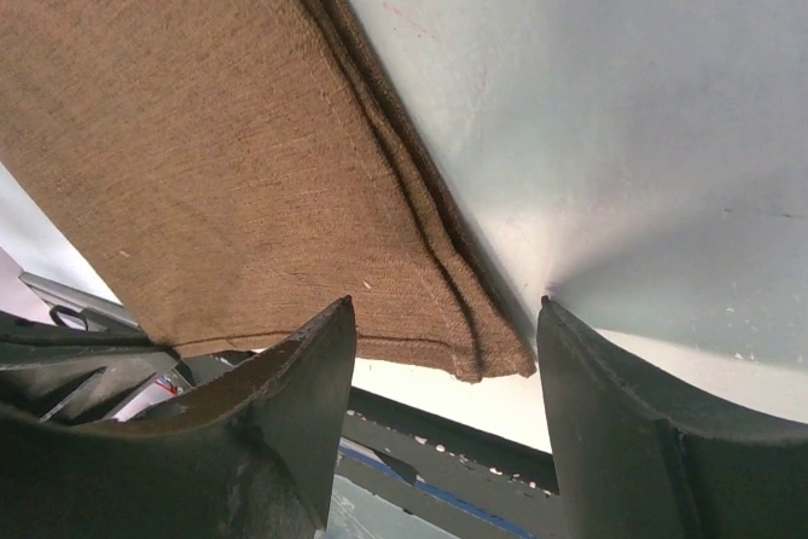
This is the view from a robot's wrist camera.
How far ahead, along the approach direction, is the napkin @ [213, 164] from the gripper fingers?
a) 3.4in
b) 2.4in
b
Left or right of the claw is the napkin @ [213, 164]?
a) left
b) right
a
